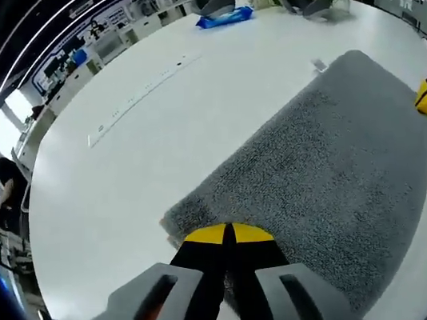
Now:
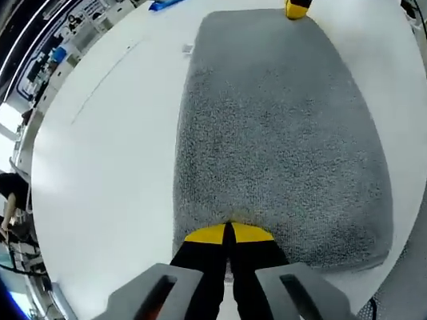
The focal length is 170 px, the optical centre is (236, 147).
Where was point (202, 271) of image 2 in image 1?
on the gripper
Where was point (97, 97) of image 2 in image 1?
[135, 120]
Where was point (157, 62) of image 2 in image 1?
[241, 95]
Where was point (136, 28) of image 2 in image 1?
[181, 43]
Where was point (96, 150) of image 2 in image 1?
[144, 207]
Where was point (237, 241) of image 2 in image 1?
on the gripper
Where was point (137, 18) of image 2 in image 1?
[177, 32]
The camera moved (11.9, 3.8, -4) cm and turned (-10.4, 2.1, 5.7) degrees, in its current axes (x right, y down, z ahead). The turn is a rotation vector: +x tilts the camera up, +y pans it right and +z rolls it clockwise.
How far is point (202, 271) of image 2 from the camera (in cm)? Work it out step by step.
Same point in image 1: it moves with the camera, so can't triangulate
Estimated depth ≈ 5.9 cm
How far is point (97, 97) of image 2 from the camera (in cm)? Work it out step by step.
Same point in image 1: (135, 120)
Lens distortion: too large to triangulate
Estimated depth ≈ 25.5 cm
